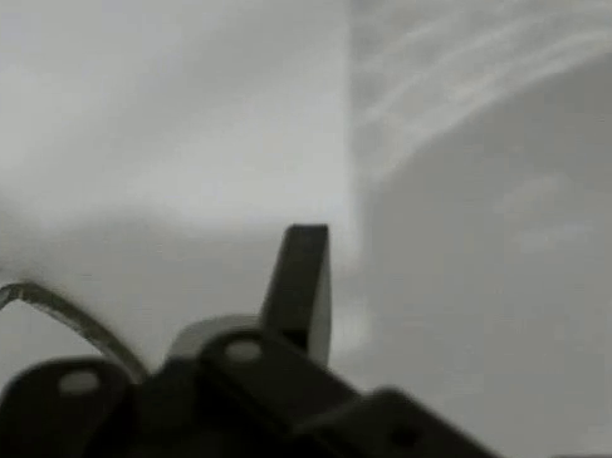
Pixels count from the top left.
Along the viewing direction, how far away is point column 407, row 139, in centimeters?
Its depth is about 22.4 centimeters.
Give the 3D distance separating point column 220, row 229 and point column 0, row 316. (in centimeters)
About 9.0 centimeters apart.
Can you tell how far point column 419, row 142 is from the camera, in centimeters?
22.3 centimeters, roughly.
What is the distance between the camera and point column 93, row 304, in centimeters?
Close to 29.0 centimeters.
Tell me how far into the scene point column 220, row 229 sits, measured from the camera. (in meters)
The camera is 0.259 meters from point column 220, row 229.
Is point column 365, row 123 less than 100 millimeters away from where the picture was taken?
no
